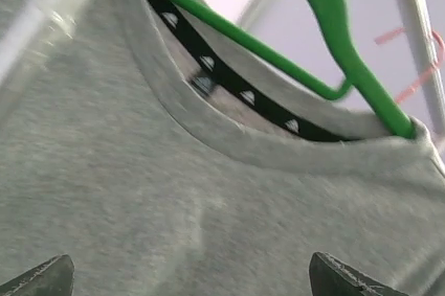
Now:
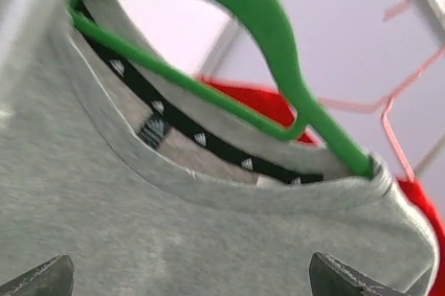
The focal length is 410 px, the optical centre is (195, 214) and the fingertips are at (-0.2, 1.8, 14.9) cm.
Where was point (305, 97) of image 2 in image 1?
[353, 57]
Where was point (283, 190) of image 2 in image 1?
[331, 148]
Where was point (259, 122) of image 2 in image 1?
[307, 82]
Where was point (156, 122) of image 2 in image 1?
[203, 79]
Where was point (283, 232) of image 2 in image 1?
[328, 196]
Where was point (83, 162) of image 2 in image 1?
[124, 112]
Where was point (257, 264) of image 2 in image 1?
[299, 232]
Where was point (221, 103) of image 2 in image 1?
[274, 59]
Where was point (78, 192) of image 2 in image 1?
[114, 145]
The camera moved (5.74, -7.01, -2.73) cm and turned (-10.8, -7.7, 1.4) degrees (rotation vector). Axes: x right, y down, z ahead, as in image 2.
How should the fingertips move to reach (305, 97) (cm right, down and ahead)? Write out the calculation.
Match in image 1: (353, 57)
Lens distortion: small
Without the rotation = (353, 57) rotated by (10.8, 7.7, -1.4) degrees = (435, -60)
Disparity in y = -60 - 97 = -157 px
Pixels from centre = -60 - 214 = -274 px
Depth = (focal length * move down - pixels from centre * move ahead) / disparity = (410 * (-7.01) - (-274) * (-2.73)) / (-157) = (-2874.1 - 748.02) / (-157) = -3622.12 / (-157) = 23.1 cm
Right of the camera = (x - centre x) * depth / focal length = (305 - 195) * 23.1 / 410 = 6.2 cm
Down from the camera = (y - centre y) * depth / focal length = (97 - 214) * 23.1 / 410 = -6.6 cm
From the fingertips = (right, down, depth) - fingertips = (6.2, -6.6, 23.1) - (-0.2, 1.8, 14.9) = (6.4, -8.4, 8.2) cm
If I closed now, would that point be between the fingertips? no
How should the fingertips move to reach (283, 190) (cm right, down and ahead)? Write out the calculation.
Match in image 1: (331, 148)
Lens distortion: small
Without the rotation = (331, 148) rotated by (10.8, 7.7, -1.4) degrees = (402, 54)
Disparity in y = 54 - 190 = -136 px
Pixels from centre = 54 - 214 = -160 px
Depth = (focal length * move down - pixels from centre * move ahead) / disparity = (410 * (-7.01) - (-160) * (-2.73)) / (-136) = (-2874.1 - 436.8) / (-136) = -3310.9 / (-136) = 24.3 cm
Right of the camera = (x - centre x) * depth / focal length = (283 - 195) * 24.3 / 410 = 5.2 cm
Down from the camera = (y - centre y) * depth / focal length = (190 - 214) * 24.3 / 410 = -1.4 cm
From the fingertips = (right, down, depth) - fingertips = (5.2, -1.4, 24.3) - (-0.2, 1.8, 14.9) = (5.4, -3.2, 9.4) cm
If I closed now, would that point be between the fingertips? no
